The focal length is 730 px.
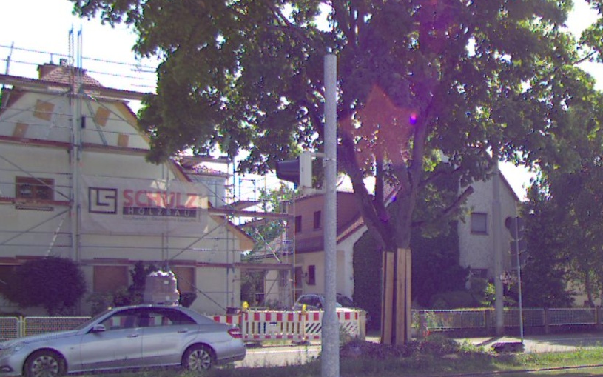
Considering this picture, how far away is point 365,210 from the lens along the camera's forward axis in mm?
17688

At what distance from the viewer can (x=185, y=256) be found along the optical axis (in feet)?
92.3

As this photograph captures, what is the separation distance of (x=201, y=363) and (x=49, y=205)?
15996 millimetres

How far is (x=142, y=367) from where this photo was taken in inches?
499

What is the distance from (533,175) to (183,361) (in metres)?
24.9

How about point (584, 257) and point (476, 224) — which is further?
point (476, 224)

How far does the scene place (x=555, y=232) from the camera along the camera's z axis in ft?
108

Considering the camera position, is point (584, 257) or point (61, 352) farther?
point (584, 257)

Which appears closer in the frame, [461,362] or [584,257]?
[461,362]

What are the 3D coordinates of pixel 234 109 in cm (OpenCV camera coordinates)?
(-162, -184, 1871)

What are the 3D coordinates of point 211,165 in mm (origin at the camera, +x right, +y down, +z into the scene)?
(-3640, -867, 31085)

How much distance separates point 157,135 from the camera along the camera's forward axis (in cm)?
2059

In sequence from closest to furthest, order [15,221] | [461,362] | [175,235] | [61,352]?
[61,352] → [461,362] → [15,221] → [175,235]

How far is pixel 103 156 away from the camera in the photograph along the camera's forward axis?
2828 centimetres

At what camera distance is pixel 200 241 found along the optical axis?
96.5ft

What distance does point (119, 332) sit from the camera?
46.7 feet

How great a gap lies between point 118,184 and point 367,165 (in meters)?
10.7

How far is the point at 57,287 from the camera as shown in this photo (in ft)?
80.6

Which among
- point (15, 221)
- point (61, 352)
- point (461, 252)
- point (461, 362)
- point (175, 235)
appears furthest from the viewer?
point (461, 252)

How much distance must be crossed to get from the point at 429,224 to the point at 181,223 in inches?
523

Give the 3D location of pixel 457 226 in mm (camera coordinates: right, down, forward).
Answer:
(7627, 1737, 34948)

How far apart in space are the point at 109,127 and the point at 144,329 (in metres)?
15.4

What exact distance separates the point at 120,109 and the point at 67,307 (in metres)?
7.59
